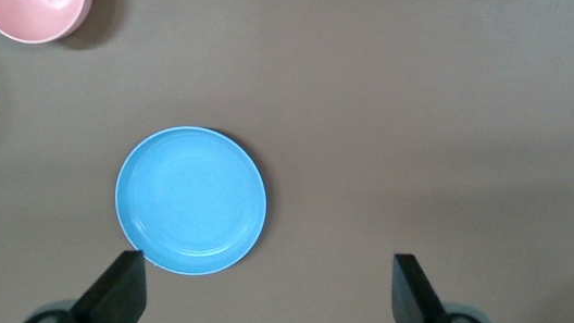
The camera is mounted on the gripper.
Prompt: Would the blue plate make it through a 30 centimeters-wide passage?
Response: yes

